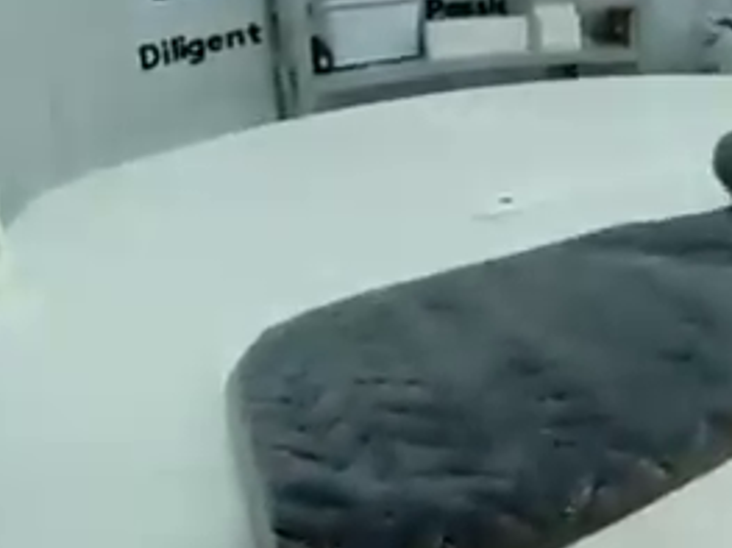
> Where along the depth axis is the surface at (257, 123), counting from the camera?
254.6 cm
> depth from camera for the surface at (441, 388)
21.6 cm
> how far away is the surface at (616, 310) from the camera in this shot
24.6 cm
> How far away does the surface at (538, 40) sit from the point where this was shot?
245.2 cm
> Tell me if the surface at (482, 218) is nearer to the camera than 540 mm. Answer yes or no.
Yes
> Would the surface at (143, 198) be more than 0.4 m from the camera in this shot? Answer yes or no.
Yes
